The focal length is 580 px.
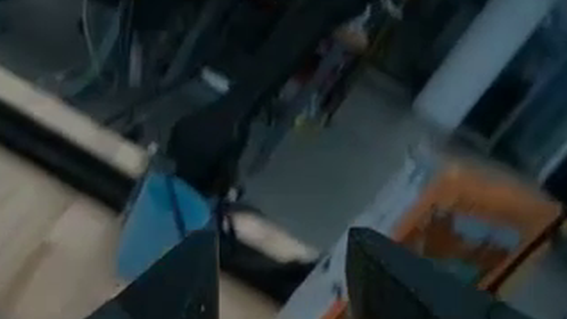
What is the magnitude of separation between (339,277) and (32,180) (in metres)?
0.376

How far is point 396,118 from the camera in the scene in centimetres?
570.3

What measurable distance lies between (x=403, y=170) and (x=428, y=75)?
532.9 cm

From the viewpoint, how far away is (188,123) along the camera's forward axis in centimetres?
68.8

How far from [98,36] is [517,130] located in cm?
410.8

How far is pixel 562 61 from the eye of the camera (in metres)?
5.457

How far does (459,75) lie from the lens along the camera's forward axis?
5.543 meters

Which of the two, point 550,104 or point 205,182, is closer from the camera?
point 205,182

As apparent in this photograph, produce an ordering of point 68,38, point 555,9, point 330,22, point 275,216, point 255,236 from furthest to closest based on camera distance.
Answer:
point 555,9
point 68,38
point 275,216
point 255,236
point 330,22

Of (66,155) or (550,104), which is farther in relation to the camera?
(550,104)

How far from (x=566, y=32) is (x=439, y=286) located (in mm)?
5940

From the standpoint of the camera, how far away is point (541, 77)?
5525mm

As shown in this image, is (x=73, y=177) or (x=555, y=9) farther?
(x=555, y=9)

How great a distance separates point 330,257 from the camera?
1.861 ft

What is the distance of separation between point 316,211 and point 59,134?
2645mm

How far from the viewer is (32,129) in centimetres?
72.0

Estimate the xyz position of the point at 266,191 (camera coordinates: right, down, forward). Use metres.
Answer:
(-0.103, 0.175, 3.172)

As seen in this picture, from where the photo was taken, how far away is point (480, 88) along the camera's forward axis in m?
5.566

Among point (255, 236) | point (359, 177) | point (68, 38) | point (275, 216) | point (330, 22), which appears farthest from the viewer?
point (359, 177)

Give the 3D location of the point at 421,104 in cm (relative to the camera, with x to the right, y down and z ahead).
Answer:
(131.4, -53.6, 570.1)

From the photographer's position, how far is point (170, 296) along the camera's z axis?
0.075 metres

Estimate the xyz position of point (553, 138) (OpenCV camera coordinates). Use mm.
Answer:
(2546, -205, 5686)

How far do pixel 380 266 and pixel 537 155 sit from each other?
6178 millimetres
